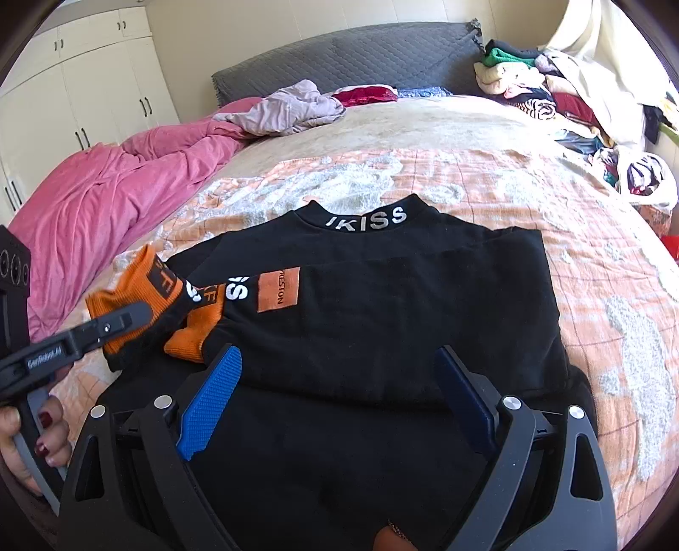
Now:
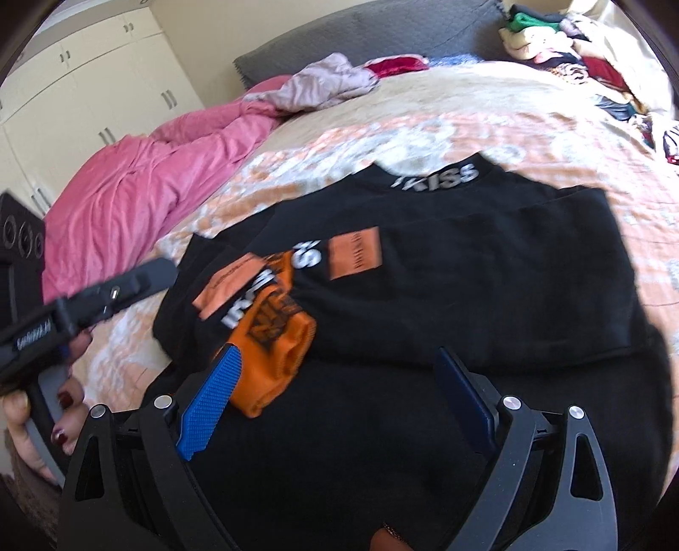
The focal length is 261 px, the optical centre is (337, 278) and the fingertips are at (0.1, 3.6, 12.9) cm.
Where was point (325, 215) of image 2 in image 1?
[261, 250]
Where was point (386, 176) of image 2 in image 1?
[323, 214]
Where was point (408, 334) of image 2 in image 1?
[314, 369]
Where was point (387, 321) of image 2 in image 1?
[295, 356]
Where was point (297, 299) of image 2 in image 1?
[225, 330]
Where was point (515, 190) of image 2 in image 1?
[445, 231]
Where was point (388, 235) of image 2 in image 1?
[309, 275]
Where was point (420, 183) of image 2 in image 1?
[352, 223]
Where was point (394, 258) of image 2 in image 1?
[311, 297]
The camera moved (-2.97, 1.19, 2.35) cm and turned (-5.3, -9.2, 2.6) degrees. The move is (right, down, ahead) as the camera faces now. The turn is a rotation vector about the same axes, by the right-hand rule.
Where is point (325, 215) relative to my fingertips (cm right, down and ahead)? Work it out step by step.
In image 1: (261, 250)
Lens distortion: too large to triangulate
Estimated depth ≈ 27.6 cm
Right of the camera = (x - centre x) × depth / focal length = (325 - 337) × 27.6 / 261 = -1.3 cm
Down from the camera = (y - centre y) × depth / focal length = (215 - 278) × 27.6 / 261 = -6.7 cm
From the fingertips = (right, down, depth) - fingertips = (-1.3, -6.7, 27.6) - (0.1, 3.6, 12.9) = (-1.4, -10.3, 14.7) cm
If I closed now, would that point be between the fingertips? no
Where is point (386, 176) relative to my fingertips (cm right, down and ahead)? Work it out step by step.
In image 1: (323, 214)
Lens distortion: too large to triangulate
Estimated depth ≈ 28.3 cm
Right of the camera ≈ 5.7 cm
Down from the camera ≈ -11.8 cm
From the fingertips = (right, down, depth) - fingertips = (5.7, -11.8, 28.3) - (0.1, 3.6, 12.9) = (5.6, -15.4, 15.4) cm
If I closed now, would that point be between the fingertips? no
